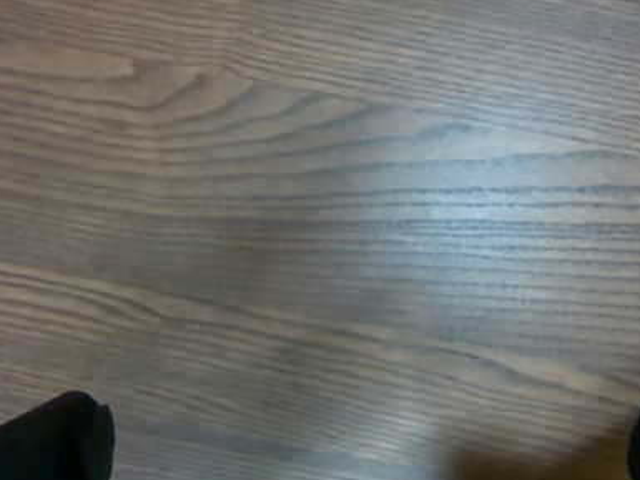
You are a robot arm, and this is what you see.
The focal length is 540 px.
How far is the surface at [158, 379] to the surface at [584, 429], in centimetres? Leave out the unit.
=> 23.7
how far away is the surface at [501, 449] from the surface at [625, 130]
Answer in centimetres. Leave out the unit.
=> 18.9
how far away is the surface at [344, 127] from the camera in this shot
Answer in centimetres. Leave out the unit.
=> 29.6
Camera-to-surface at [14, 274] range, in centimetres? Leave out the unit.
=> 31.1
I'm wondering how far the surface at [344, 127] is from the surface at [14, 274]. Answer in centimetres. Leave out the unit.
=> 20.1
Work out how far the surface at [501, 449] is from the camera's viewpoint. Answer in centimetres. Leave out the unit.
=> 29.2
